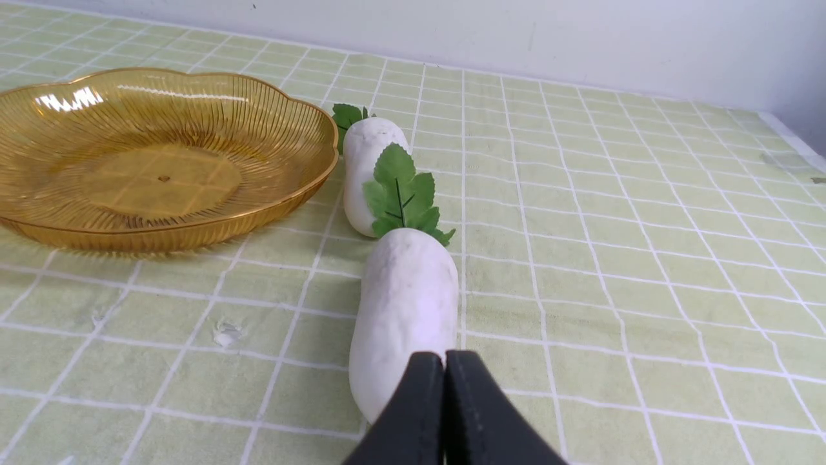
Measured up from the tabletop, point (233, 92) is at 30 millimetres.
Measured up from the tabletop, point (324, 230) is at 0 millimetres.
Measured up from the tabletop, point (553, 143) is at 0 millimetres.
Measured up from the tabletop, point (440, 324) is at 45 millimetres.
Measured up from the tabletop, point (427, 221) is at 33 millimetres.
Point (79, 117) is 20 millimetres above the tabletop.
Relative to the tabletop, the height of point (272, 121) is 17 millimetres.
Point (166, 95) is 25 millimetres above the tabletop.
